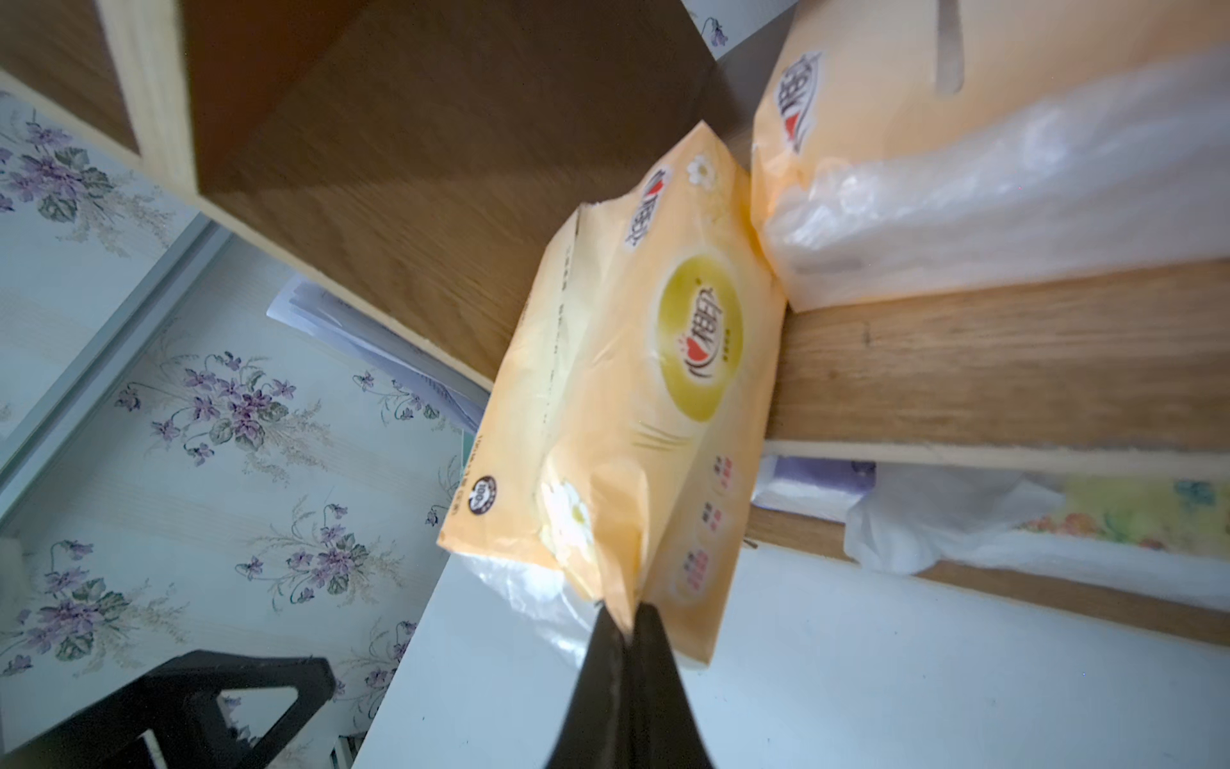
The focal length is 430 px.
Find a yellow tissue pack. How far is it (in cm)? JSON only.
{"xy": [608, 479], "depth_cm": 9.0}
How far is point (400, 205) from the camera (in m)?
0.15
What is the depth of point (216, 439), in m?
0.47
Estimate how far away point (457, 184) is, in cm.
16.4
